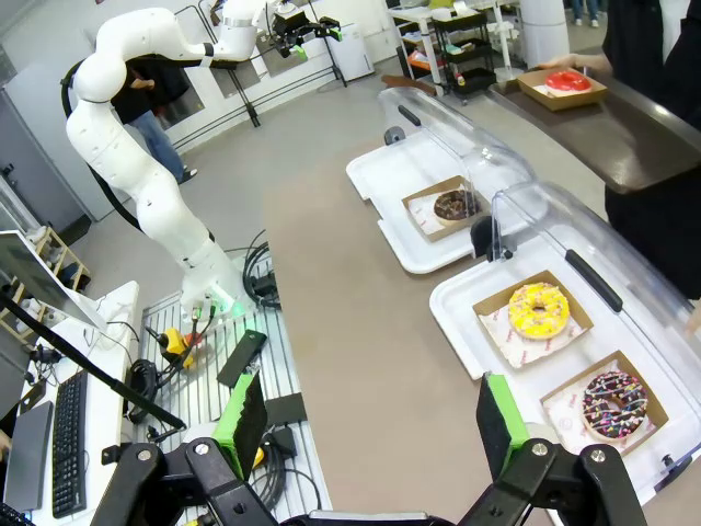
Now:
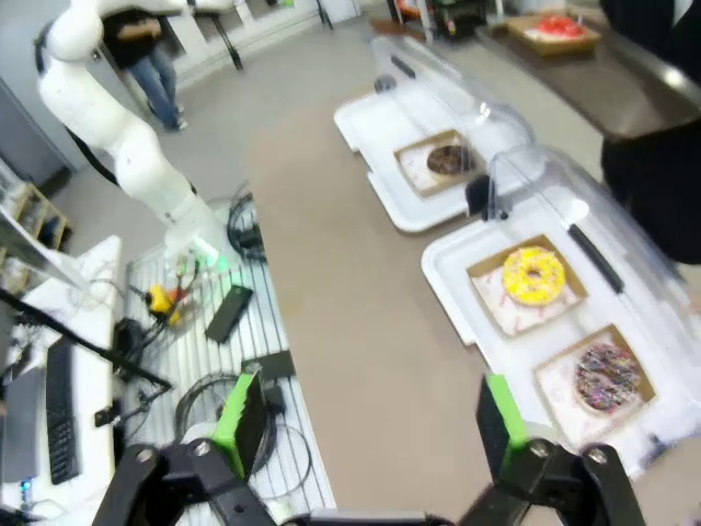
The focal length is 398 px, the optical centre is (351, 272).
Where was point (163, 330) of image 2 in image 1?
[176, 373]
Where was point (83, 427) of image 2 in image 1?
[90, 464]
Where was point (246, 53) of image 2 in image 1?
[264, 110]
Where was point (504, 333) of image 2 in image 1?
[511, 367]
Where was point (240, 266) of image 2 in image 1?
[254, 313]
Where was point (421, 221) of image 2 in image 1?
[429, 264]
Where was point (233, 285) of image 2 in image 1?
[247, 330]
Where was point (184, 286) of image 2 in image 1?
[199, 330]
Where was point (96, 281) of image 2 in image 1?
[113, 323]
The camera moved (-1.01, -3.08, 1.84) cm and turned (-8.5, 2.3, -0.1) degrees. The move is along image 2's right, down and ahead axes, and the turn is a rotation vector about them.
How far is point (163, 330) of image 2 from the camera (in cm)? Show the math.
In image 1: (176, 373)
Lens distortion: too large to triangulate
Estimated depth ≈ 92.8 cm
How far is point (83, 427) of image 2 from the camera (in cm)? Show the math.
In image 1: (90, 464)
Lens distortion: too large to triangulate
Estimated depth ≈ 74.6 cm
